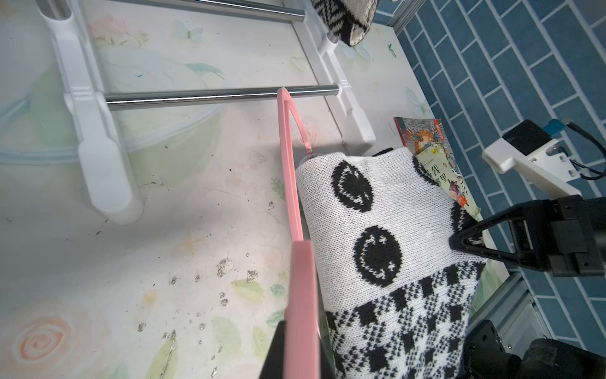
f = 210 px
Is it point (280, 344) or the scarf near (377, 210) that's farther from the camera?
scarf near (377, 210)

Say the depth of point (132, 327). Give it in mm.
209

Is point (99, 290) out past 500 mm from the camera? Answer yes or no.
No.

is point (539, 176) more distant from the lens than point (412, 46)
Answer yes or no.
No.

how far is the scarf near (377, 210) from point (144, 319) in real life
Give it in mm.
281

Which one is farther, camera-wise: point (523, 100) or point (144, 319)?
point (523, 100)

